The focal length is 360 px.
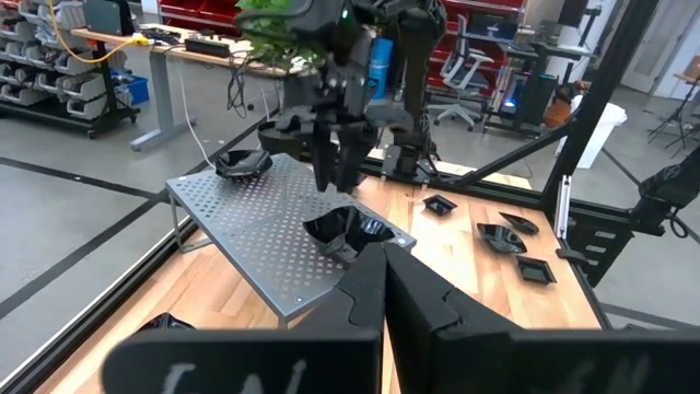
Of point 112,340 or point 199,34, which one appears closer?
point 112,340

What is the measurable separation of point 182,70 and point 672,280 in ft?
16.16

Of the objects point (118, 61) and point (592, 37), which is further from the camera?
point (592, 37)

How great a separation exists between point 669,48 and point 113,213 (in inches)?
266.48

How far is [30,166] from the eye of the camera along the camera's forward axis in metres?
2.37

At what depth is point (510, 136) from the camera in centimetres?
393.3

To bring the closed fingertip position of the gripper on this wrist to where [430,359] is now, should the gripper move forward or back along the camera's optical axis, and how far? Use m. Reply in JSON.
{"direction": "back", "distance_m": 0.047}

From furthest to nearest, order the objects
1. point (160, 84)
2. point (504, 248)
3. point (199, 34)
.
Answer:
1. point (160, 84)
2. point (199, 34)
3. point (504, 248)

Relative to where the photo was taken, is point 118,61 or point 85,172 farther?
point 118,61

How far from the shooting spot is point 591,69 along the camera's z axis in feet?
11.75

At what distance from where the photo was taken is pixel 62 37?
231.9cm

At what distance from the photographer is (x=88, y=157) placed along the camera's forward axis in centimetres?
256.0

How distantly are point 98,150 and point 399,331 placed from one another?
3.25m

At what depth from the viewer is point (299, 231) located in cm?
47.9

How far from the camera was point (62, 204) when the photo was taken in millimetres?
2096

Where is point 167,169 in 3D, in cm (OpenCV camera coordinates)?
(-134.8, -22.8, 256.3)

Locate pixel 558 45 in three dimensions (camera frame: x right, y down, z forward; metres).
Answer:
(2.086, -1.575, 3.563)

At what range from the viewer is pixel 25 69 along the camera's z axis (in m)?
2.60

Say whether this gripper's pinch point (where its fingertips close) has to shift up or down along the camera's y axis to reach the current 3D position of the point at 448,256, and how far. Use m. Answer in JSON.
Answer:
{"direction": "down", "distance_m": 0.091}

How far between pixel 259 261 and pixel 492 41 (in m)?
4.05

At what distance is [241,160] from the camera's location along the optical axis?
0.58 meters

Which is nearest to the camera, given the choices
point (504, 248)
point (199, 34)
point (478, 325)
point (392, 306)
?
point (478, 325)

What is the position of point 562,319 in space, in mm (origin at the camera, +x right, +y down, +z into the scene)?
(353, 199, 591)

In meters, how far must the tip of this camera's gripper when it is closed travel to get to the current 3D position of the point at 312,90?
0.32

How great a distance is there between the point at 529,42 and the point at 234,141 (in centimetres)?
308.1

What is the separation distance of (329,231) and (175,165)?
8.320ft

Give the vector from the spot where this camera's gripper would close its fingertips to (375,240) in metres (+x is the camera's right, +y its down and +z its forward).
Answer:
(0.020, 0.034, 0.362)
